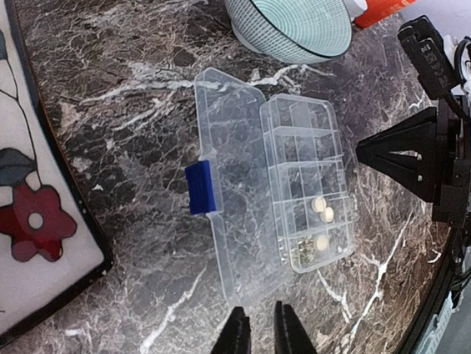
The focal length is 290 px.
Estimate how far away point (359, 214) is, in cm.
25.6
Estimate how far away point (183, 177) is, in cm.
16.8
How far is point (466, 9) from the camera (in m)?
0.42
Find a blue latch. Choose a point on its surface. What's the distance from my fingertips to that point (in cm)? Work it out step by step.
Where the fingertips would meet: at (263, 316), depth ≈ 9.2 cm
Blue latch: at (197, 174), depth ≈ 13.9 cm
Forward = object depth - fingertip depth = 13.9 - 9.2 = 4.7 cm
Right of the fingertips ≈ -3.1 cm
Down from the fingertips ≈ -4.9 cm
Straight-line distance = sqrt(forward^2 + right^2 + down^2) = sqrt(4.7^2 + (-3.1)^2 + (-4.9)^2) = 7.5 cm
